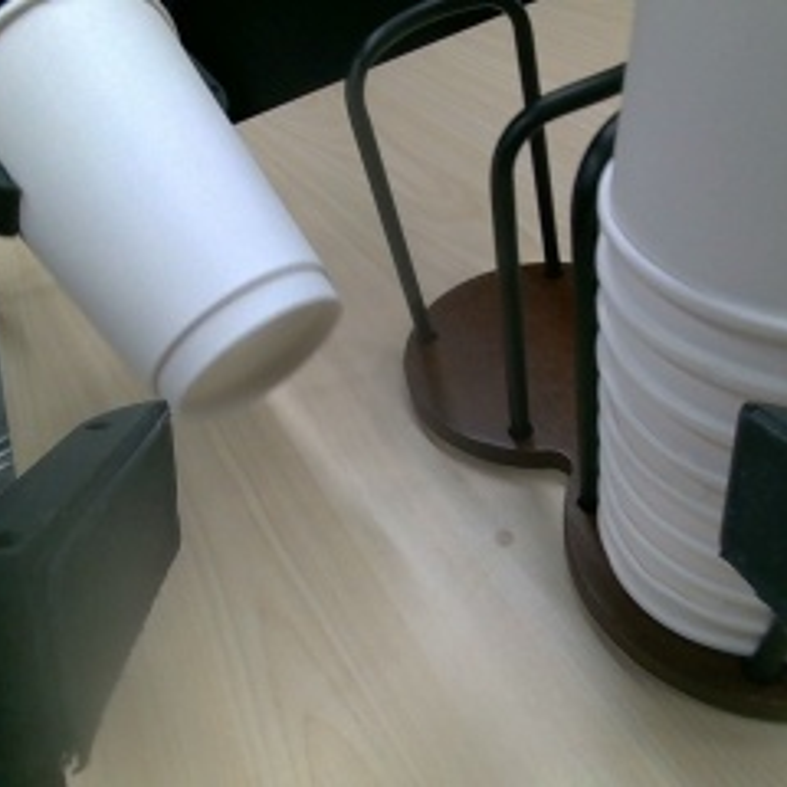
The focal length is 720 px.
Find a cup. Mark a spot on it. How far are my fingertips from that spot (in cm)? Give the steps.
Where the fingertips would meet: at (442, 434), depth ~ 11.2 cm
Cup: at (159, 227), depth ~ 18.8 cm
Ahead = object depth - fingertip depth = 18.8 - 11.2 = 7.6 cm
Right of the fingertips ~ -6.9 cm
Down from the fingertips ~ -5.0 cm
Total distance = sqrt(ahead**2 + right**2 + down**2) = sqrt(7.6**2 + (-6.9)**2 + (-5.0)**2) = 11.4 cm
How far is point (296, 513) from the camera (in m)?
0.260
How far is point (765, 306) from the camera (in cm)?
11.1
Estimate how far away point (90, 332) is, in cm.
37.0
